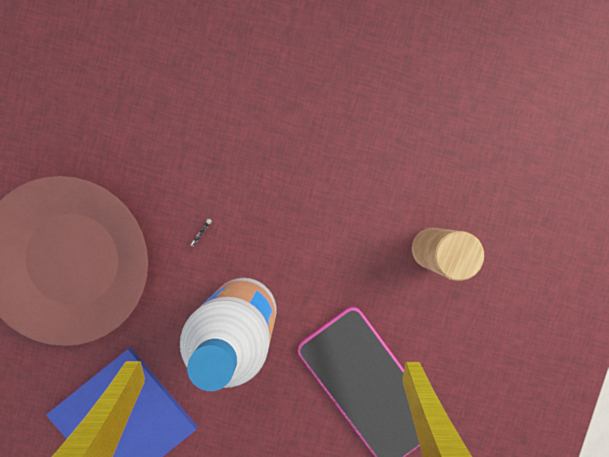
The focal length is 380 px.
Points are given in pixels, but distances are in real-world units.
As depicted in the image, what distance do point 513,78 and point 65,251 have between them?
477 mm

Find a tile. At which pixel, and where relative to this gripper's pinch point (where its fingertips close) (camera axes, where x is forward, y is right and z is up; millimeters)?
[146, 421], offset (249, -149, -145)

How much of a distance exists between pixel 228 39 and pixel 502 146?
0.291m

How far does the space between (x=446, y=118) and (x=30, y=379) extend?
49.6cm

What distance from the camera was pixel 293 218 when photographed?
14.88 inches

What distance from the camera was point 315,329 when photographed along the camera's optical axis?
0.384m

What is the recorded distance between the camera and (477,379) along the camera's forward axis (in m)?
0.388

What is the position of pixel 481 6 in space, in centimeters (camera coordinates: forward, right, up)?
(37.0, 17.4, 21.8)

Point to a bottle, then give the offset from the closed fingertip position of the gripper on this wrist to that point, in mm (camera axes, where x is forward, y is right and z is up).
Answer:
(228, 335), offset (130, -42, -25)

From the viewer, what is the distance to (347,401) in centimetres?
37.9

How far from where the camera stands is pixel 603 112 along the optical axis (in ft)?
1.235

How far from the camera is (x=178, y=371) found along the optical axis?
0.384m

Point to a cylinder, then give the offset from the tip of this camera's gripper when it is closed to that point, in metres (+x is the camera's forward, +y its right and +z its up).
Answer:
(448, 252), offset (0.183, 0.131, 0.029)

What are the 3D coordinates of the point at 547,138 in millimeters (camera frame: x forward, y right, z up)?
(377, 244, 90)

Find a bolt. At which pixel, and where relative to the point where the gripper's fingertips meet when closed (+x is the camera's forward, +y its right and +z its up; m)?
(201, 231), offset (0.243, -0.091, 0.046)

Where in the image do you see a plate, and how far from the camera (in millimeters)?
[68,261], 374 millimeters

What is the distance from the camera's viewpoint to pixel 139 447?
0.381 metres

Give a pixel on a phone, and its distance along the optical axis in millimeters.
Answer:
(363, 382), 378 millimeters

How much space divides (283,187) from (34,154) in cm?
24.9

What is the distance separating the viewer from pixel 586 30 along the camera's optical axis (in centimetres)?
37.2
